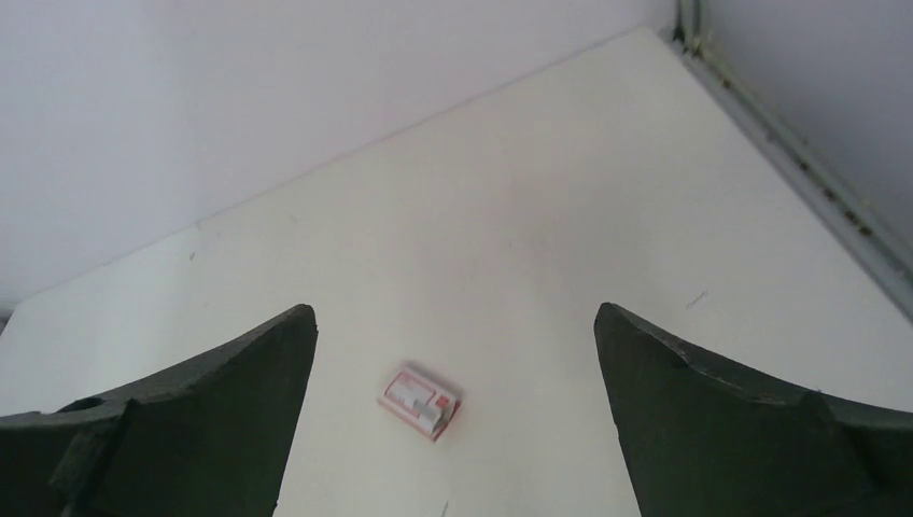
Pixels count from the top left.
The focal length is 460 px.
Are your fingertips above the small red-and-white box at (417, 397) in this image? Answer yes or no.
Yes.
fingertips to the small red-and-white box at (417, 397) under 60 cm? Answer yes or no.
Yes.
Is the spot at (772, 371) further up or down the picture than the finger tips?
Down.
